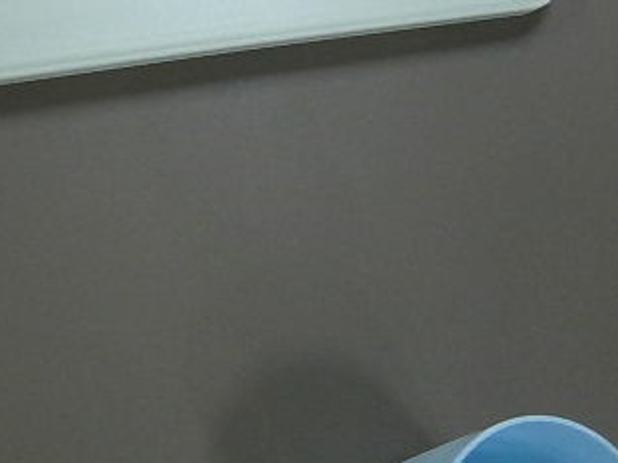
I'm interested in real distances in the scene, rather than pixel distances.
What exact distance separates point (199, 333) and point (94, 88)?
10.2 cm

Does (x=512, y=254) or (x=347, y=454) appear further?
(x=512, y=254)

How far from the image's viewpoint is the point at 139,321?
0.333 m

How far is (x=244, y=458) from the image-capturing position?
1.092ft

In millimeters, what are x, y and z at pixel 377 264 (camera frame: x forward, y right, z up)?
(369, 27, -13)

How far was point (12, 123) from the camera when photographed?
33.6cm

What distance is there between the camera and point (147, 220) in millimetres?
343

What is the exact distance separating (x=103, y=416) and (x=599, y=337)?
20.6 centimetres

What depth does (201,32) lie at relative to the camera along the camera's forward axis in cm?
36.9

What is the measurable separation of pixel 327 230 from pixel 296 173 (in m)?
0.026

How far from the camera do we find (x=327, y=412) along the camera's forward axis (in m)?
0.347

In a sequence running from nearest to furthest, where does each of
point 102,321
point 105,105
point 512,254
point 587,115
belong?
point 102,321 → point 105,105 → point 512,254 → point 587,115

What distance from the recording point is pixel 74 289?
32.8 cm

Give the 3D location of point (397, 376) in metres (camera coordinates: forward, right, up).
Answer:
(0.360, 0.034, -0.056)

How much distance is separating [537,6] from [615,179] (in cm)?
8.5

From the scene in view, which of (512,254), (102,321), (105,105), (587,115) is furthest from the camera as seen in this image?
(587,115)

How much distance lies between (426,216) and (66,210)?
145 millimetres

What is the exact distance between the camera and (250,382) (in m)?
0.340

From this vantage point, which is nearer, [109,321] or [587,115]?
[109,321]

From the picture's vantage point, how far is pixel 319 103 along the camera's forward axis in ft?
1.245

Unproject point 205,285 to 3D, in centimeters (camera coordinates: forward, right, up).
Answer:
(34.4, -3.9, -2.0)

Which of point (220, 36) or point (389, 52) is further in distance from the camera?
point (389, 52)

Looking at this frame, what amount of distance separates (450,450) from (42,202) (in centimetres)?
16.6
